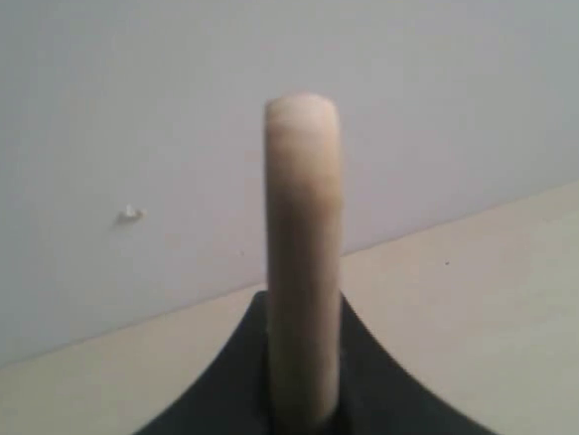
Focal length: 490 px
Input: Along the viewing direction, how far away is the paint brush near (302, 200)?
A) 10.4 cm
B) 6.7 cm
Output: B) 6.7 cm
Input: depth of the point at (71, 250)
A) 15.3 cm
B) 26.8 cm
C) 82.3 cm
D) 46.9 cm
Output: D) 46.9 cm
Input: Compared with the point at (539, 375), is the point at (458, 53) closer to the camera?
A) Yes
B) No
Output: B) No
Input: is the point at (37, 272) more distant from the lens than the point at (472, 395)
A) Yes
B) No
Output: A) Yes
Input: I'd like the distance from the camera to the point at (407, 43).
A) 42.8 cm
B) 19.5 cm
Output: A) 42.8 cm
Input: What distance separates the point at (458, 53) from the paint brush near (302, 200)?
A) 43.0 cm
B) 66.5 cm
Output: A) 43.0 cm
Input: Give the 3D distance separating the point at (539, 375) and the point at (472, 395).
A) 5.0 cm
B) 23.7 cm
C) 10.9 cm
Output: A) 5.0 cm
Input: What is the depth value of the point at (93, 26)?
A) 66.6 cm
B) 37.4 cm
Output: B) 37.4 cm
